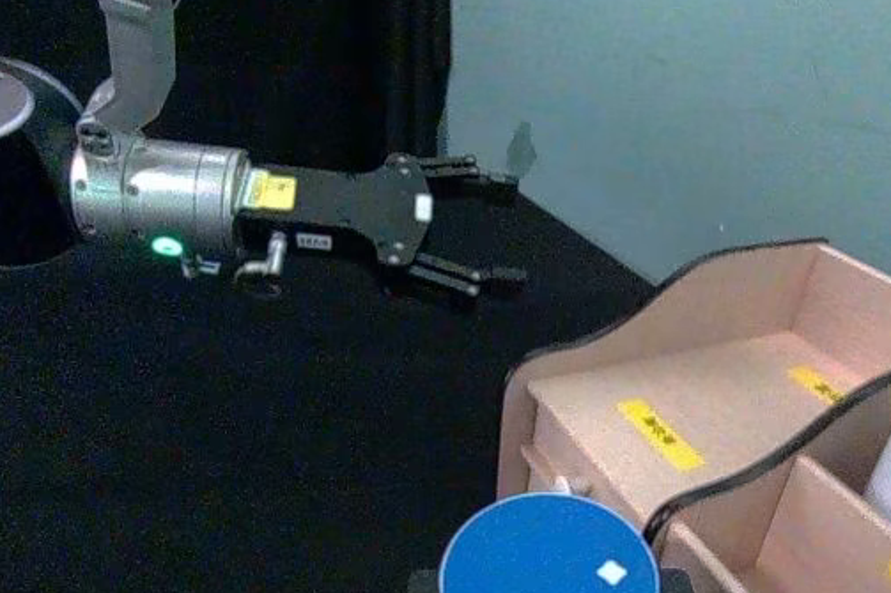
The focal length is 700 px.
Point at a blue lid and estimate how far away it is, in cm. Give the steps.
Pixel: (546, 579)
Edges: (440, 585), (658, 585)
Size in pixels = 658 − 440 = 218 px
Actual size ≈ 4.7 cm
Distance = focal length × actual size / size in pixels = 700 × 4.7 / 218 = 15.1 cm
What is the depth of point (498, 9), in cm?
80.3
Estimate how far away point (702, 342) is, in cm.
37.4
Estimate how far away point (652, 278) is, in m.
0.659
